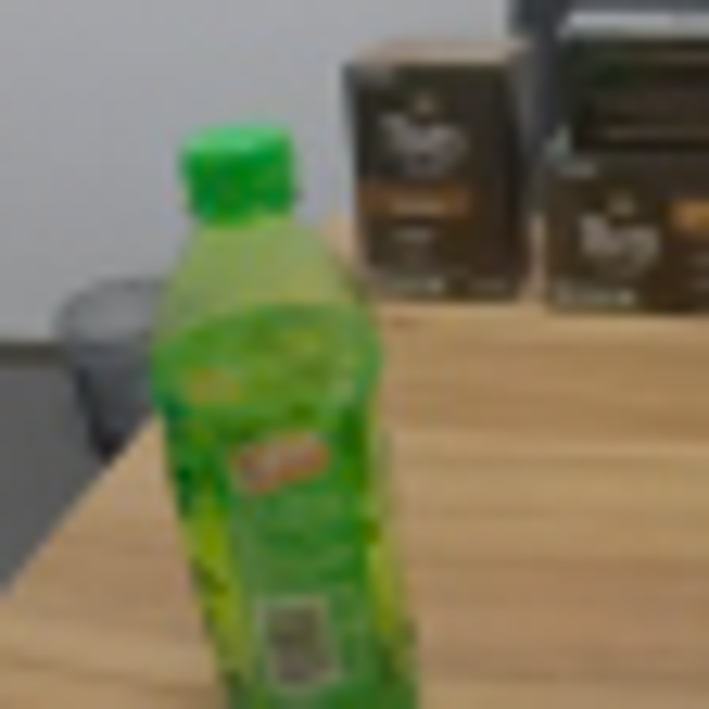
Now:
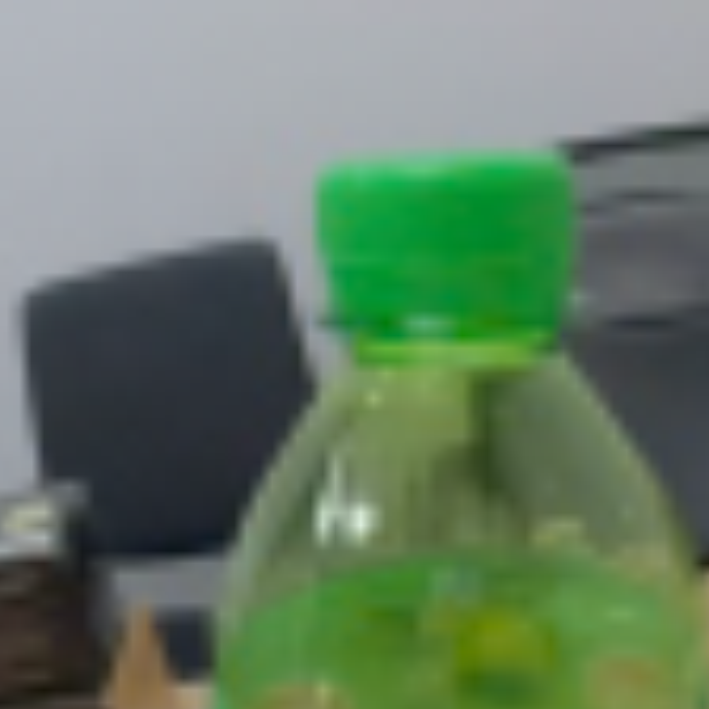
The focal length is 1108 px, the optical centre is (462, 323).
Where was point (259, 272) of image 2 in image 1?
out of view
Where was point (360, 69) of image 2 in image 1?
out of view
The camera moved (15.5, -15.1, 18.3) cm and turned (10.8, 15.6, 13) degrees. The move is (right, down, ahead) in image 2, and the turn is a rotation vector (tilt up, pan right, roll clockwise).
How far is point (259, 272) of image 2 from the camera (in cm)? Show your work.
In image 1: out of view, so can't triangulate
Depth by eye ≈ 138.5 cm
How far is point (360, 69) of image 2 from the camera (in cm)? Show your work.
In image 1: out of view, so can't triangulate
Depth by eye ≈ 160.6 cm
